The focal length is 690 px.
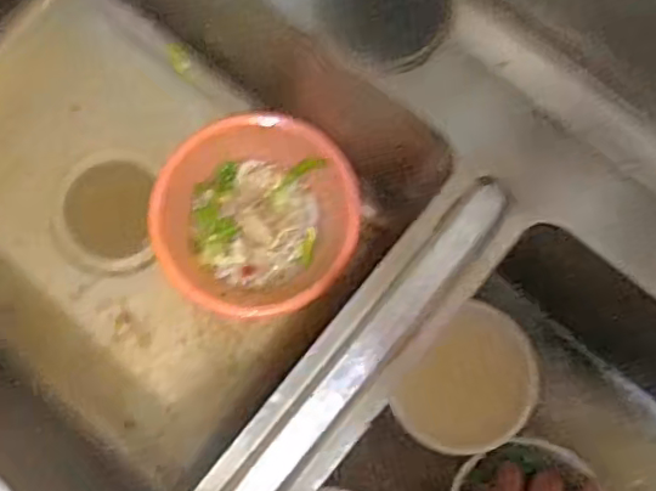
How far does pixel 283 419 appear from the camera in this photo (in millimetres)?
379

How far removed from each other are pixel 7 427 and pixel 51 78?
301 mm

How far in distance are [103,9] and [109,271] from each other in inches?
9.24

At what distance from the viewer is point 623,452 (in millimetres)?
560

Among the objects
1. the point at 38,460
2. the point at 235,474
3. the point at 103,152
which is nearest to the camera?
the point at 235,474

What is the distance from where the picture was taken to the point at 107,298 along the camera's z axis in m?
0.567

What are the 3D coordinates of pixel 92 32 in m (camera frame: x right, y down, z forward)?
(-0.210, -0.191, 0.593)

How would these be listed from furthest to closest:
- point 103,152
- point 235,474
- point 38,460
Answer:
point 103,152 → point 38,460 → point 235,474

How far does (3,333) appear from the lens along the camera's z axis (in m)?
0.541

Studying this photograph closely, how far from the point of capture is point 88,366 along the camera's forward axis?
0.553 m

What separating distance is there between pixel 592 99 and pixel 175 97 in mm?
338

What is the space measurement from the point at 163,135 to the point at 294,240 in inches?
5.90

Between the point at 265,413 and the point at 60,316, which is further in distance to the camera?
the point at 60,316

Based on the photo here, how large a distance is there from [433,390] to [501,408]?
2.03 inches

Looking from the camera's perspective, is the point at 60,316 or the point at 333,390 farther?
the point at 60,316

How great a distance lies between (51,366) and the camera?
1.791 ft

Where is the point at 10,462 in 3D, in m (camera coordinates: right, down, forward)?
(-0.244, 0.167, 0.518)

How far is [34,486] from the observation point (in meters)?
0.521

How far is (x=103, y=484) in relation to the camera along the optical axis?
53.7 centimetres

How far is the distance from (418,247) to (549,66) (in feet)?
0.453

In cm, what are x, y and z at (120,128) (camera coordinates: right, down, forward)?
(-18.4, -10.4, 59.6)

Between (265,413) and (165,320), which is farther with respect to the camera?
(165,320)

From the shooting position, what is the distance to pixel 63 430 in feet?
1.768
